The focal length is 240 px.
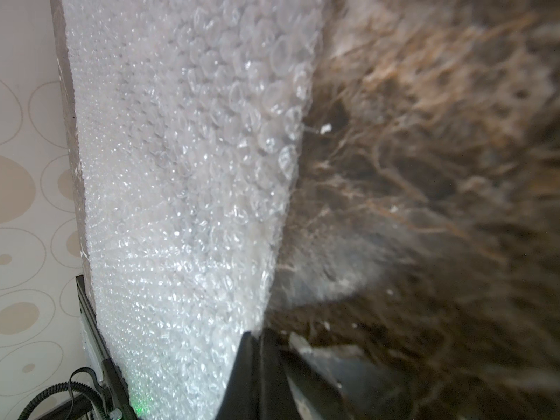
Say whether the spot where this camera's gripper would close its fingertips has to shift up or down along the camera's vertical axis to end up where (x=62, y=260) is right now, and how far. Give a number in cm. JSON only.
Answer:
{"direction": "down", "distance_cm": 4.0}

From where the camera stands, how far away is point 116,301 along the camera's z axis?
239 mm

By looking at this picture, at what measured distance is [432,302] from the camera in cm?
5.6

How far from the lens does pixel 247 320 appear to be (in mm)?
99

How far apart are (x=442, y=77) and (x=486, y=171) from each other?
0.75 inches

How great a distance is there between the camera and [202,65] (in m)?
0.089

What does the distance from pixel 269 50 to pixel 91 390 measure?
460mm

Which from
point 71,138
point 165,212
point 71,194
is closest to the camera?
point 165,212

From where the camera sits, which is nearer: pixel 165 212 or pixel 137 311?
pixel 165 212

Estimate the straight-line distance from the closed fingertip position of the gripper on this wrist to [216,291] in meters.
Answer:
0.029

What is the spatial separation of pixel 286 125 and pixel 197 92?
0.152ft

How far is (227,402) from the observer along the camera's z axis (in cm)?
6.1

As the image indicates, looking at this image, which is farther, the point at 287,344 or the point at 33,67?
the point at 33,67

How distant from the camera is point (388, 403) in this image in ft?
0.218

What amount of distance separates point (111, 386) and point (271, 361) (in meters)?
0.336

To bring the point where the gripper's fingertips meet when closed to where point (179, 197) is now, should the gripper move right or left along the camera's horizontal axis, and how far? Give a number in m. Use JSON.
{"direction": "left", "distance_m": 0.043}

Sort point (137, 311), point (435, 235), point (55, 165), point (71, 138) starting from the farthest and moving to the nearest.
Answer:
point (55, 165) → point (71, 138) → point (137, 311) → point (435, 235)

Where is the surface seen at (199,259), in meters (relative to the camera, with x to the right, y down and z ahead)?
(-0.040, 0.023, 0.113)

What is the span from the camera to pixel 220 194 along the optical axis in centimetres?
9.5

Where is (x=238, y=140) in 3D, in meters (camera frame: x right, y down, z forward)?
(-0.015, -0.023, 0.083)

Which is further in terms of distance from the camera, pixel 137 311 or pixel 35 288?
pixel 35 288

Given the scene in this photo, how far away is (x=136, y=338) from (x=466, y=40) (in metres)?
0.269

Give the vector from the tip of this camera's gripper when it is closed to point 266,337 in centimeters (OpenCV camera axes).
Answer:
(0.3, -0.6, -0.8)

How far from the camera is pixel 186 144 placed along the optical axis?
0.343 ft

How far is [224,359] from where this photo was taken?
0.114m

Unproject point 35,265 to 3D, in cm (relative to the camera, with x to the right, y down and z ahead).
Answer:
(-44.1, 9.4, 38.2)

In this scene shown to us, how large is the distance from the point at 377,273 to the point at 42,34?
540 mm
